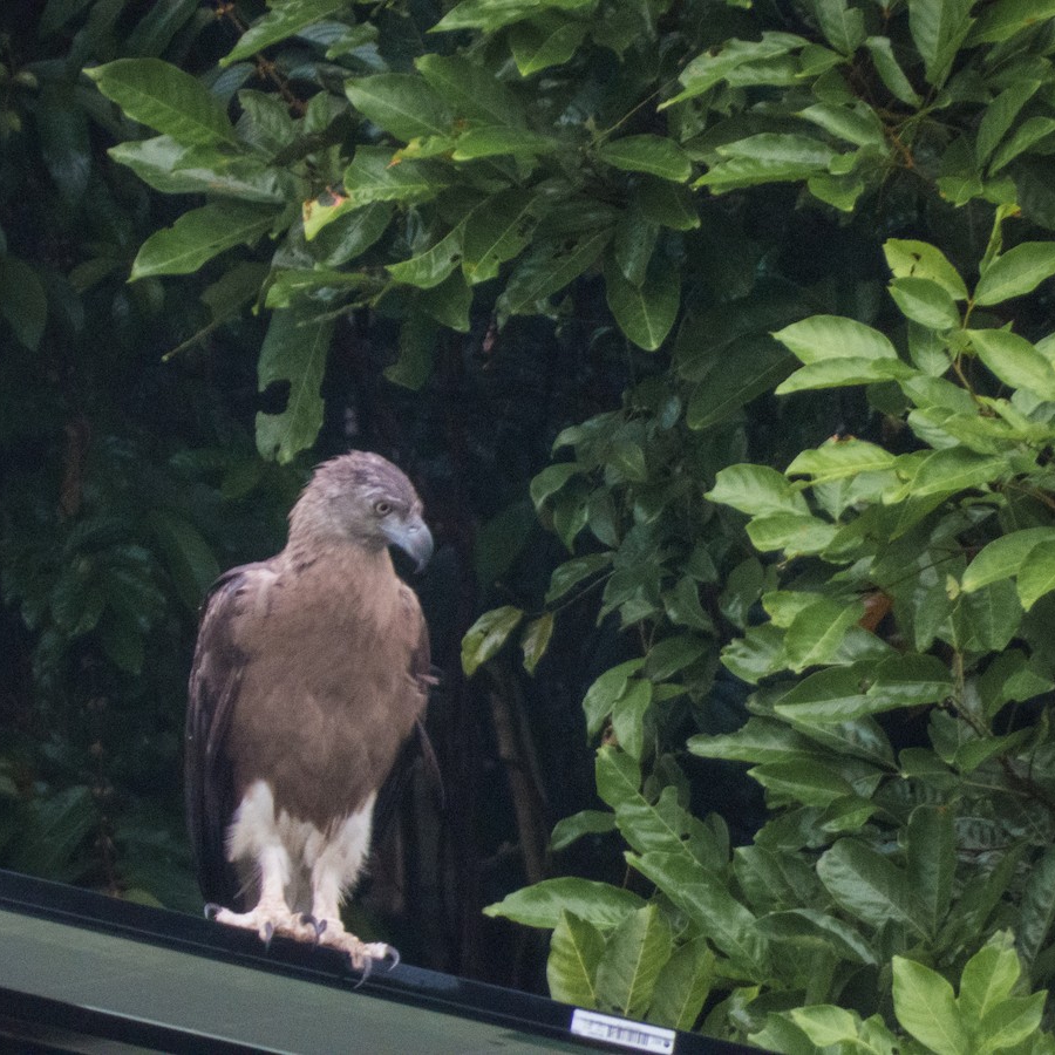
Which has the larger depth value, the gray-headed fish-eagle or the green leaf at (569, 900)? -> gray-headed fish-eagle
Would a ruler show the gray-headed fish-eagle as wider than 0.61 meters? Write 1 for yes and 0 for no. -> 0
